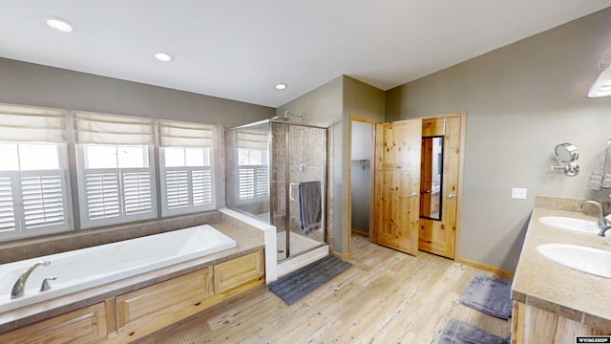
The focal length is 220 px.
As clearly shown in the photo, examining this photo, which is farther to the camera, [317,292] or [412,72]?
[412,72]

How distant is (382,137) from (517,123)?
5.28 feet

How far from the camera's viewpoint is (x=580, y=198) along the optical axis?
90.1 inches

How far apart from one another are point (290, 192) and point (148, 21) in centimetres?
222

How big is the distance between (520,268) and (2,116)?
4.15 m

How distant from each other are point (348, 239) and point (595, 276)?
7.79ft

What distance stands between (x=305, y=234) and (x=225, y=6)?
8.83 ft

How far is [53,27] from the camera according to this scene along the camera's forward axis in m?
1.69

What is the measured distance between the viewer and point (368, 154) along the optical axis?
13.1 ft

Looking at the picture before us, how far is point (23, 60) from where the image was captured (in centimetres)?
211

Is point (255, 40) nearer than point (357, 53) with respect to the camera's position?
Yes

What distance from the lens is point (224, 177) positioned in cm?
349

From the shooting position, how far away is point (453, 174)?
10.2ft

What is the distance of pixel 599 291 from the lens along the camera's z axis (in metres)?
0.95

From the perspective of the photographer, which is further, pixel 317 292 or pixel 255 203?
pixel 255 203

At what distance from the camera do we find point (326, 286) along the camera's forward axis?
8.36ft

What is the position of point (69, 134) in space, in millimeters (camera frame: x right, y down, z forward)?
(-2513, -401, 2359)

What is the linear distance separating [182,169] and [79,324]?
6.27 ft

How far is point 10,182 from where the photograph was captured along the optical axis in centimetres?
210

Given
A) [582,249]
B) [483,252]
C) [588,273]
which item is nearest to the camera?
[588,273]

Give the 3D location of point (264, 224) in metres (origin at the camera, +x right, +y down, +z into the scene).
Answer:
(-0.51, 0.65, 2.79)

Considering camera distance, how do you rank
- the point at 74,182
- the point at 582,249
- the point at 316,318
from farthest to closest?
the point at 74,182 → the point at 316,318 → the point at 582,249

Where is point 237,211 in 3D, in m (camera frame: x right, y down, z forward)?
(-1.04, 0.60, 3.38)
